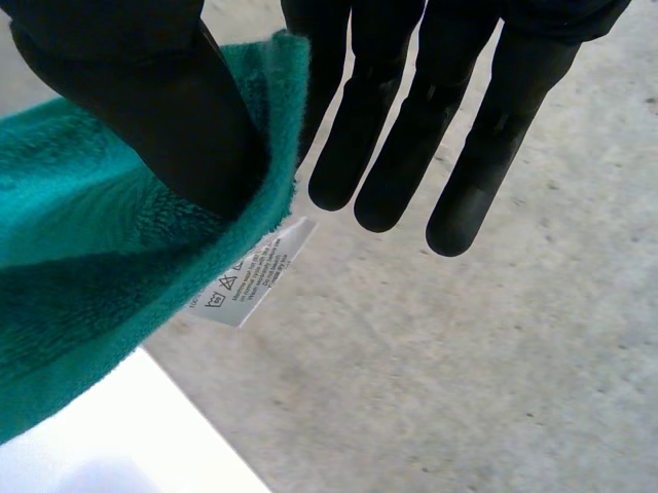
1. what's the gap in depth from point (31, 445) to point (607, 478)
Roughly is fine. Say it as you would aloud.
Nineteen centimetres
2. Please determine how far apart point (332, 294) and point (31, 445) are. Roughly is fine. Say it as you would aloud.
Forty-one centimetres
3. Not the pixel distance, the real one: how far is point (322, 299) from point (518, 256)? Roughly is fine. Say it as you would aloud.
Thirty-one centimetres
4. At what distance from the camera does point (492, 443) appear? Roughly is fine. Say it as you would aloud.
Sixty-one centimetres
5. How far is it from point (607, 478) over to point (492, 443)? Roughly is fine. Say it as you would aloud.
Seventeen centimetres
